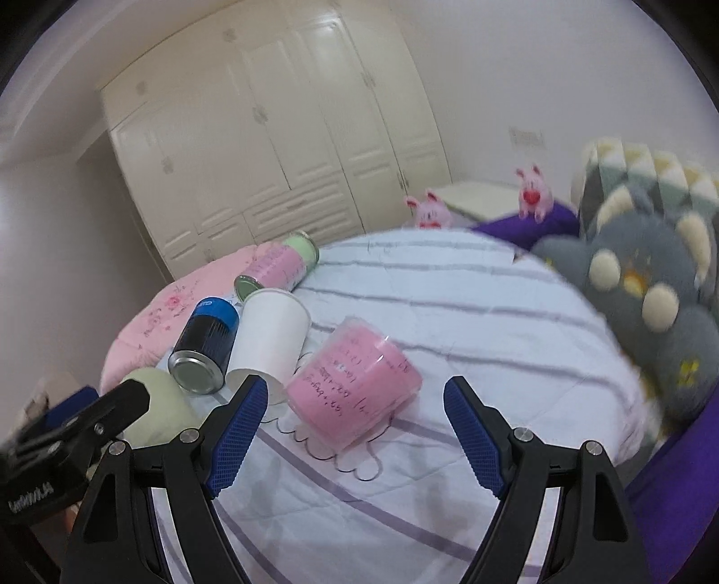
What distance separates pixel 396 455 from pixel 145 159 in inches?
93.34

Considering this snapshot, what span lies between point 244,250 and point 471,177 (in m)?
1.507

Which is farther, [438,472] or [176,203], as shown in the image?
[176,203]

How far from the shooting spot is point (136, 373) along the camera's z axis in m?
0.193

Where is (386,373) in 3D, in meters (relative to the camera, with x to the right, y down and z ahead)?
(0.018, 0.037, 0.152)

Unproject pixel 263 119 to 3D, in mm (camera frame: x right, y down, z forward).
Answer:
(-613, -1281, 1494)

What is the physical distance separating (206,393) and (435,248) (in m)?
0.330

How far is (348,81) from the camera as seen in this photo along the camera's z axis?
56.65 inches

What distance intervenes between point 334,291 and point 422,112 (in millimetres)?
1951

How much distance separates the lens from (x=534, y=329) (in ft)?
0.606

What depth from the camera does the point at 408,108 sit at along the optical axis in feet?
5.195

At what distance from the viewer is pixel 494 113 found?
1.024 metres

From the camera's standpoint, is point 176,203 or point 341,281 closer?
point 341,281

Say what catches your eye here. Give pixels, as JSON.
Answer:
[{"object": "grey plush animal", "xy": [652, 292]}]

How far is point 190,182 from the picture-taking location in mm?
1610

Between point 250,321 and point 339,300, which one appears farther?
point 339,300

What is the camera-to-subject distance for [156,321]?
93.2 centimetres

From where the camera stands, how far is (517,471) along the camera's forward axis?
0.183 ft
